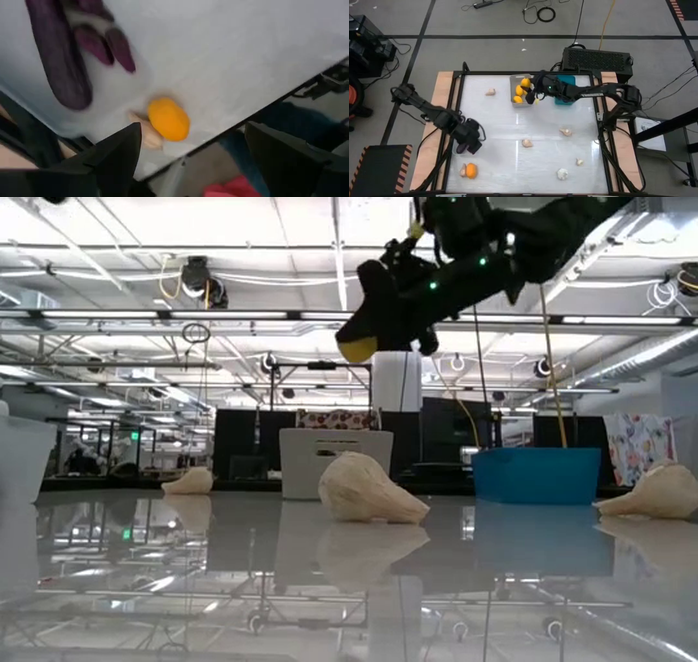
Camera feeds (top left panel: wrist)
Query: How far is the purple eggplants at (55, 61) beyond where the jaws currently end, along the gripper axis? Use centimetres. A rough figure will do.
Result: 10cm
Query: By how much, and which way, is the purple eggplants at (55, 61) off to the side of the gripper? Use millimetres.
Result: left: 143mm
